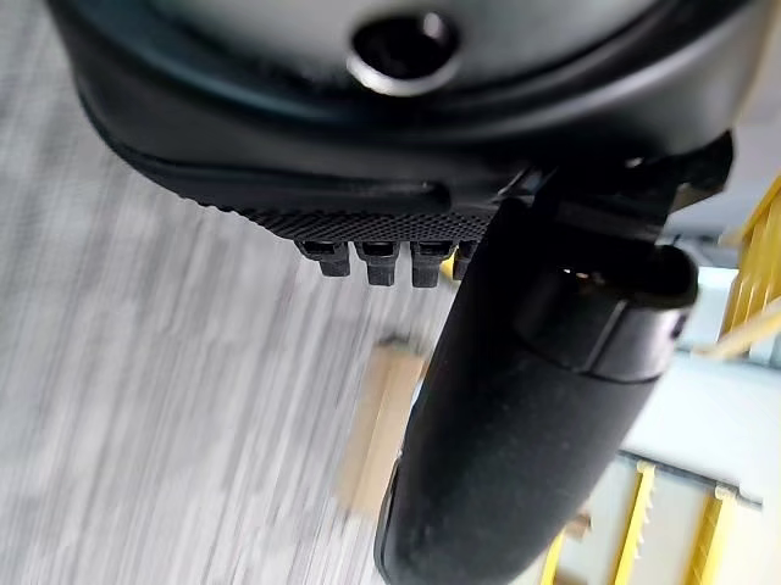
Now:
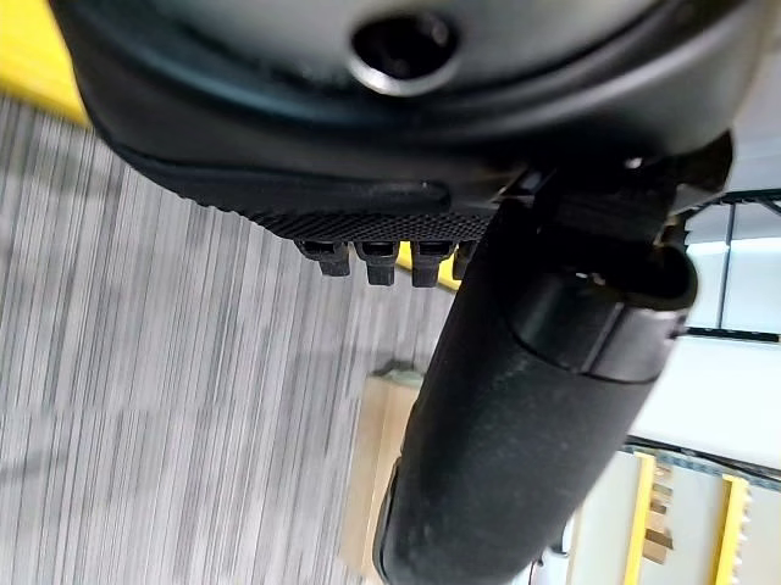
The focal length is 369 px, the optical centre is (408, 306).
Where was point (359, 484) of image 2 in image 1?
[359, 433]
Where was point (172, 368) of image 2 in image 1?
[251, 314]
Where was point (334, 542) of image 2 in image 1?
[330, 482]
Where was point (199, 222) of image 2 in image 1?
hidden
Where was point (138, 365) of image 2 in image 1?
[232, 307]
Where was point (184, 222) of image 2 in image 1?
hidden
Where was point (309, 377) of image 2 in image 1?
[334, 339]
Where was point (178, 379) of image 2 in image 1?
[253, 324]
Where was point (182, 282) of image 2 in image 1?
[269, 248]
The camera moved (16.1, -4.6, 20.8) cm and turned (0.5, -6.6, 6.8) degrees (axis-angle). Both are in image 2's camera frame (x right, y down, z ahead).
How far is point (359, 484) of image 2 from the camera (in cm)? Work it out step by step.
Match in image 1: (359, 433)
Lens distortion: small
With the camera's turn undone = (359, 433) rotated by (-0.5, 6.6, -6.8) degrees = (417, 438)
Parallax in x = 417 − 359 = 58 px
Pixels from centre = 417 − 408 = 9 px
Depth = (focal length × move right − pixels from centre × move ahead) ÷ parallax = (369 × 16.1 − 9 × 20.8) ÷ 58 = (5940.9 − 187.2) ÷ 58 = 5753.7 ÷ 58 = 99.2 cm
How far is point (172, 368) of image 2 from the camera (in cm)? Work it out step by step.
Match in image 1: (251, 314)
Lens distortion: small
With the camera's turn undone = (251, 314) rotated by (-0.5, 6.6, -6.8) degrees = (301, 332)
Parallax in x = 301 − 172 = 129 px
Pixels from centre = 301 − 408 = -107 px
Depth = (focal length × move right − pixels from centre × move ahead) ÷ parallax = (369 × 16.1 − (-107) × 20.8) ÷ 129 = (5940.9 − (-2225.6)) ÷ 129 = 8166.5 ÷ 129 = 63.3 cm
